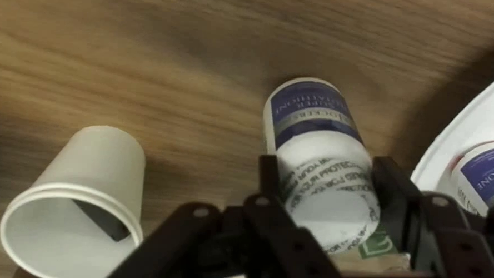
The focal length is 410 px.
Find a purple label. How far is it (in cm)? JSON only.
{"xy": [315, 112], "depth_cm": 18.6}
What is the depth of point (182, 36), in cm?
20.3
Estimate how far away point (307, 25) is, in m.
0.204
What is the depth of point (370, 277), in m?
0.095
